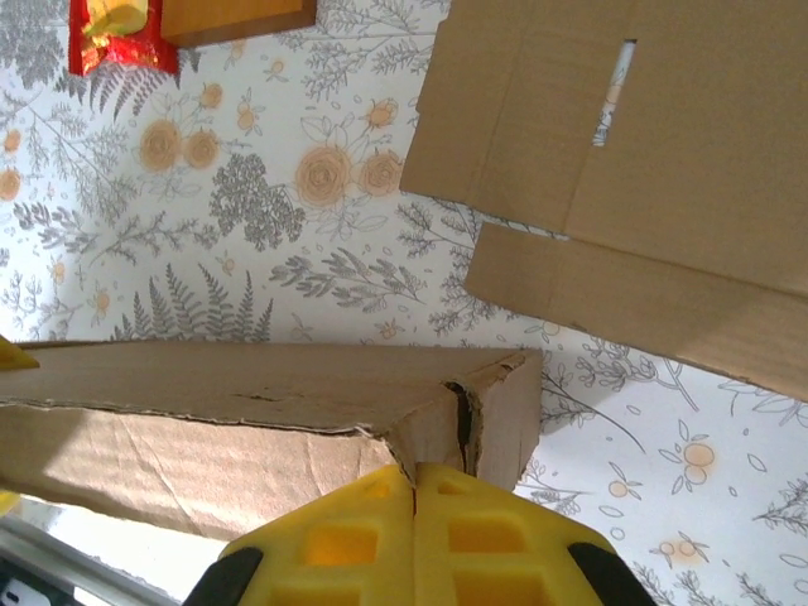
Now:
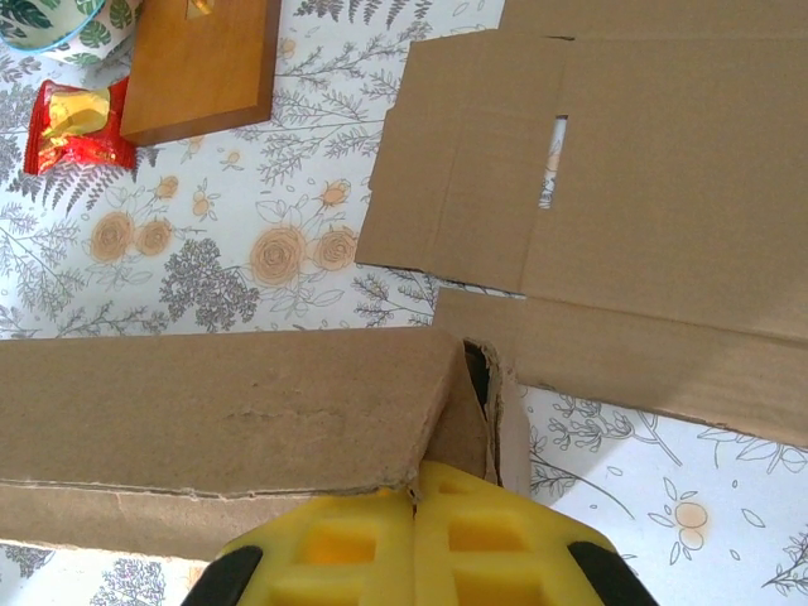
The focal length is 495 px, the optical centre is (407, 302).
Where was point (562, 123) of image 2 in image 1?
[629, 48]
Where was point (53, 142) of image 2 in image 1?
[95, 41]
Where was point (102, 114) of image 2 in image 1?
[142, 11]
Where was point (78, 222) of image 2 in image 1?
[127, 129]
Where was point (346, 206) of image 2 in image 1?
[392, 128]
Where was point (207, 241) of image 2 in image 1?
[253, 157]
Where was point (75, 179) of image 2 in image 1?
[119, 82]
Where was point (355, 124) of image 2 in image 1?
[404, 36]
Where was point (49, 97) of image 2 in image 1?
out of view
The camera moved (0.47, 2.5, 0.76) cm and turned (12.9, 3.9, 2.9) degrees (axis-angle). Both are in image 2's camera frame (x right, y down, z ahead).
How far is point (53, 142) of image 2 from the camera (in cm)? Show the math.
Same point in image 1: (95, 41)
Lens distortion: small
Corrected for the turn = (95, 41) rotated by (-12.9, -3.9, -2.9) degrees = (65, 178)
Parallax in y = 178 − 142 = 36 px
Pixels from centre = 178 − 302 = -124 px
Depth = (focal length × move down − pixels from centre × move ahead) ÷ parallax = (495 × 2.5 − (-124) × 0.76) ÷ 36 = (1237.5 − (-94.24)) ÷ 36 = 1331.74 ÷ 36 = 37.0 cm
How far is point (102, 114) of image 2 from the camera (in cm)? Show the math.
Same point in image 1: (142, 11)
Lens distortion: small
Corrected for the turn = (142, 11) rotated by (-12.9, -3.9, -2.9) degrees = (114, 151)
Parallax in y = 151 − 114 = 37 px
Pixels from centre = 151 − 302 = -151 px
Depth = (focal length × move down − pixels from centre × move ahead) ÷ parallax = (495 × 2.5 − (-151) × 0.76) ÷ 37 = (1237.5 − (-114.76)) ÷ 37 = 1352.26 ÷ 37 = 36.5 cm
